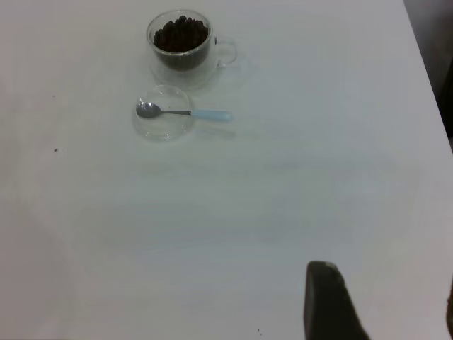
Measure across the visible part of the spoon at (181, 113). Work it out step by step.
Real span ≈ 12.7 cm
Endpoints: (135, 107), (228, 120)
Apparent span = √((228 − 135)² + (120 − 107)²) = 94 px
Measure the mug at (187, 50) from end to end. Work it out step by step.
Real span ≈ 10.6 cm
Endpoints: (160, 14), (208, 79)
Apparent span = √((208 − 160)² + (79 − 14)²) = 81 px
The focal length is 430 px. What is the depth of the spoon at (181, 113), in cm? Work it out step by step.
Distance = focal length × real span ÷ apparent span = 430 × 12.7 ÷ 94 = 58.1 cm
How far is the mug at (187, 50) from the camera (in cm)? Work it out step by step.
Distance = focal length × real span ÷ apparent span = 430 × 10.6 ÷ 81 = 56.3 cm
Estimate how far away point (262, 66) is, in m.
0.613
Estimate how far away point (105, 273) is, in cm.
47.0
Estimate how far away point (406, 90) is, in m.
0.579
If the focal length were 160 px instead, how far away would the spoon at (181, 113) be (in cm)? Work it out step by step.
Distance = focal length × real span ÷ apparent span = 160 × 12.7 ÷ 94 = 21.6 cm
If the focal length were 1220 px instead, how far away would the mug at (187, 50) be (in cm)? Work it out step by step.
Distance = focal length × real span ÷ apparent span = 1220 × 10.6 ÷ 81 = 159.7 cm
